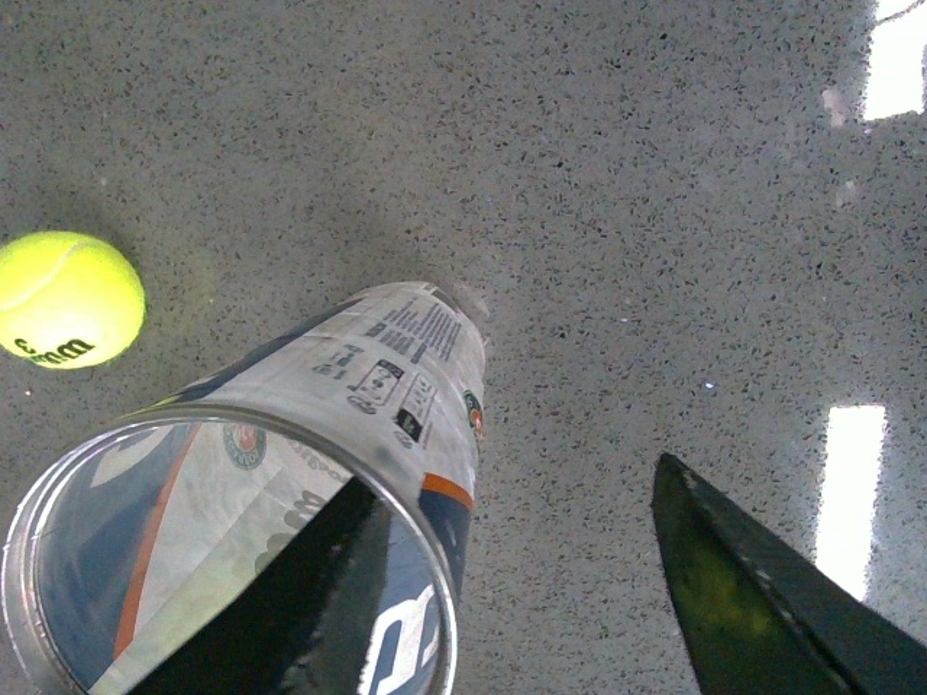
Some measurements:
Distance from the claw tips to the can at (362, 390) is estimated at 3 cm.
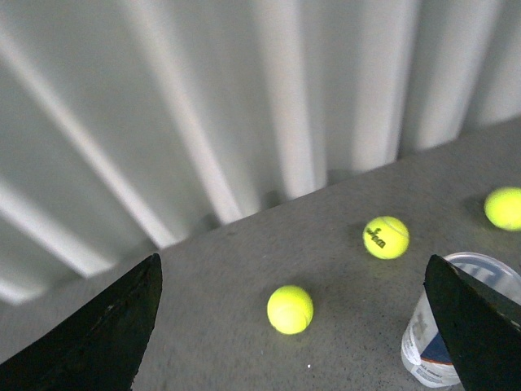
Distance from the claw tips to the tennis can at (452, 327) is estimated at 5 cm.
